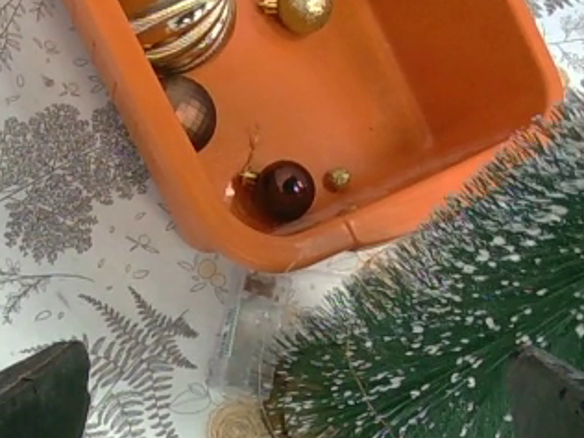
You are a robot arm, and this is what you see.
(1) Relative to the dark red ball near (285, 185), tell me if the orange tray near (429, 67) is right or left in the image.
Solution: right
(2) Is the dark red ball less broad than 8 centimeters? Reply YES or NO.
Solution: YES
(3) Should the orange tray near (429, 67) go down or up in the frame in order to reach the dark red ball?
Solution: down
